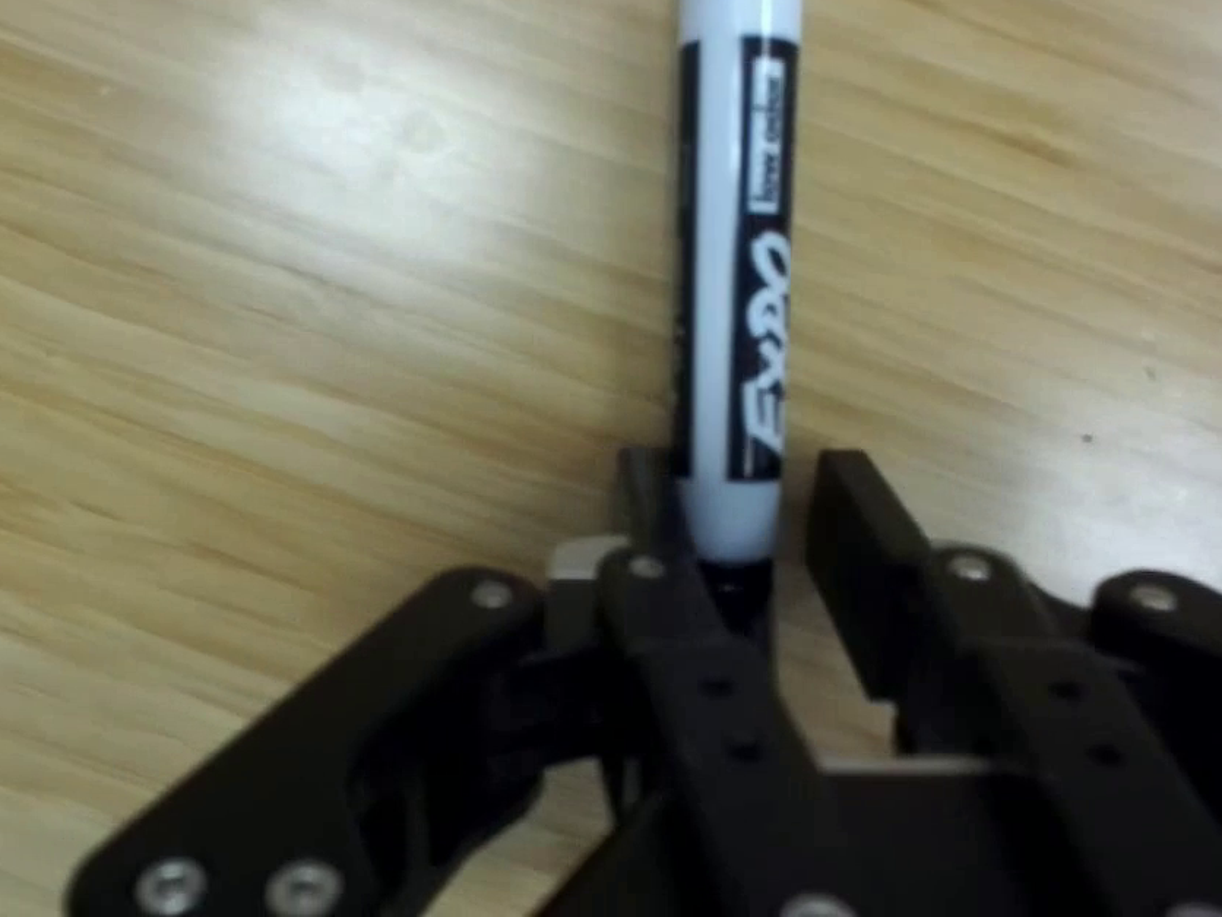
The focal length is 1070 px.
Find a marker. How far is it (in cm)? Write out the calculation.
Pixel: (735, 217)
Endpoints: (680, 242), (789, 246)
Apparent size = √((789 − 680)² + (246 − 242)²) = 109 px
Real size ≈ 1.5 cm
Distance = focal length × real size ÷ apparent size = 1070 × 1.5 ÷ 109 = 14.7 cm
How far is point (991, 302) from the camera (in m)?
0.164
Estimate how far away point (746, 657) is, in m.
0.102
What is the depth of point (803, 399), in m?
0.165
